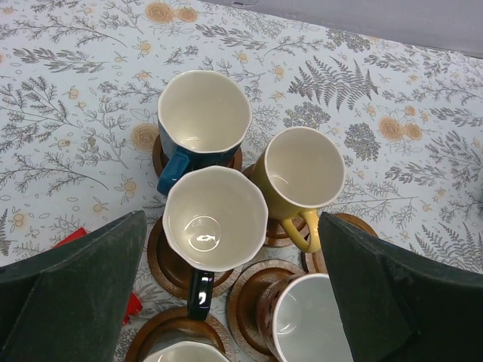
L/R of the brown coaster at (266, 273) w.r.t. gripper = right
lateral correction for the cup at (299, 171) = 6.9 centimeters right
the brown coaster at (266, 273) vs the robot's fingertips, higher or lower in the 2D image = lower
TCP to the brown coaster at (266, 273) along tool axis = 5.5 centimeters
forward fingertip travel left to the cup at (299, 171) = 13.3 centimeters
